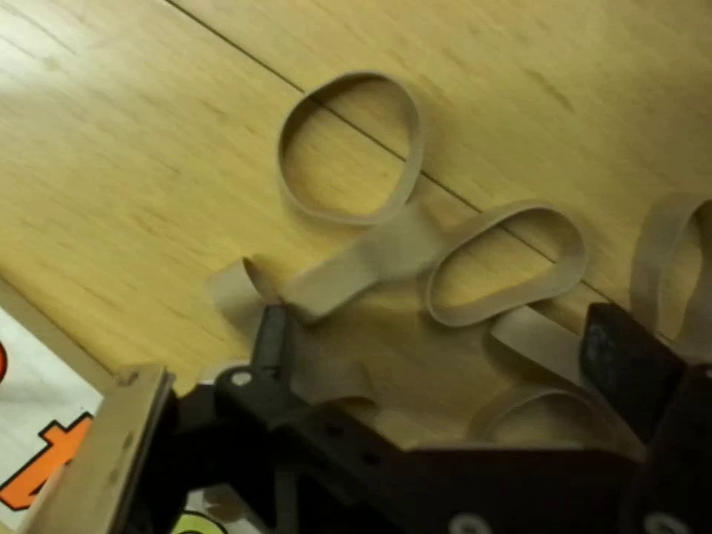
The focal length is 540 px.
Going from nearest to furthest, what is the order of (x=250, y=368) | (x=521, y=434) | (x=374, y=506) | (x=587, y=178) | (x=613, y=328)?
1. (x=374, y=506)
2. (x=250, y=368)
3. (x=613, y=328)
4. (x=587, y=178)
5. (x=521, y=434)

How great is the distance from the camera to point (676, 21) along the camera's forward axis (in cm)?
15.5

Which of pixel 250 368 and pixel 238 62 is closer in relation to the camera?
pixel 250 368

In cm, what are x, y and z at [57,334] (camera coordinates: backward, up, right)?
(-15.7, -2.0, -8.7)

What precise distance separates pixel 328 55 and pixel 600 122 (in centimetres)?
8.1

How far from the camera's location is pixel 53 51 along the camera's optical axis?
0.458 feet

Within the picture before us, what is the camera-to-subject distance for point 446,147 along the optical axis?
15.8 centimetres

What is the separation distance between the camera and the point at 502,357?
17.9cm

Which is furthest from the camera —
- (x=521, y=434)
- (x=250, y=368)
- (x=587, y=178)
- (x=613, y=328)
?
(x=521, y=434)

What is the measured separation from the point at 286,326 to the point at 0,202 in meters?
0.087

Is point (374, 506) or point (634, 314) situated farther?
point (634, 314)

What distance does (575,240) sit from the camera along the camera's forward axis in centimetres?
16.9

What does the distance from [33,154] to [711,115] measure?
0.637 ft

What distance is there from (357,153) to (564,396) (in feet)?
0.350

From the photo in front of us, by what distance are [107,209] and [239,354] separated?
0.058 m

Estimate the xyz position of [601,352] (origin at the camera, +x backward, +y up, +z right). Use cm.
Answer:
(-14.5, -2.3, 6.5)

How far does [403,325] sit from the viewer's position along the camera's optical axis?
172mm

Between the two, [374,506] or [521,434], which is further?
[521,434]

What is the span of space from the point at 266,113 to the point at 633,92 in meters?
0.105

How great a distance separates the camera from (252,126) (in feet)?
0.492

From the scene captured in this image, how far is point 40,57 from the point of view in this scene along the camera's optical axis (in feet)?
0.458

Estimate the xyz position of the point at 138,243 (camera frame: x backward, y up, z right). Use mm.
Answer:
(-155, 7, -63)

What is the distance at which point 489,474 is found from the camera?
8.7 centimetres
